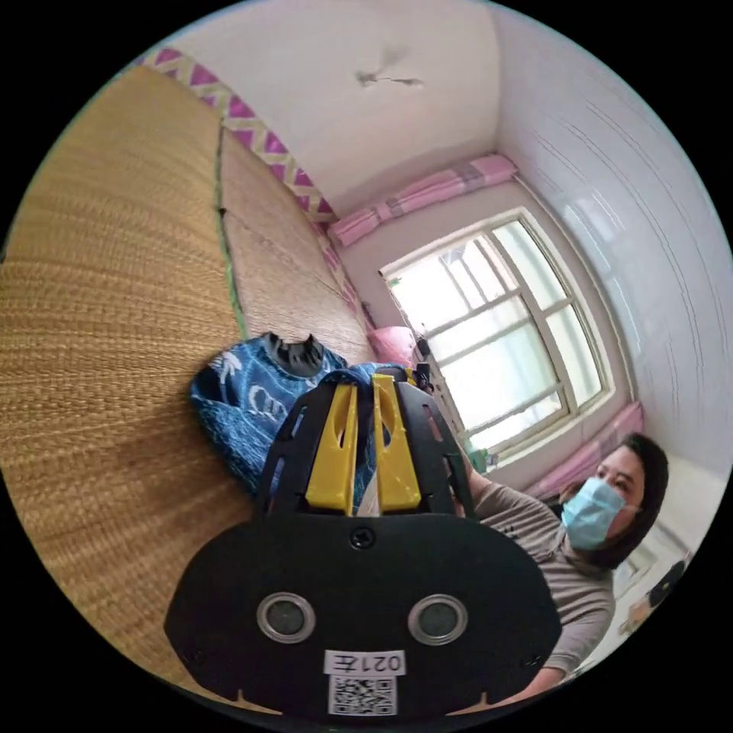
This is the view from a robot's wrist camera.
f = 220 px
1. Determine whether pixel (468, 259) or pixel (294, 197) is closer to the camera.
pixel (294, 197)
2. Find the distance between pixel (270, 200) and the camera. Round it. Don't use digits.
eighty-five centimetres
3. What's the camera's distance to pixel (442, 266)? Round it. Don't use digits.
two hundred four centimetres
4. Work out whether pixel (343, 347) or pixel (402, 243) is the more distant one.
pixel (402, 243)
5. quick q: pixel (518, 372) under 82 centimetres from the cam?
nope
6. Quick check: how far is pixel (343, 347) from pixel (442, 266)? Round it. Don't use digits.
one hundred seventy-five centimetres
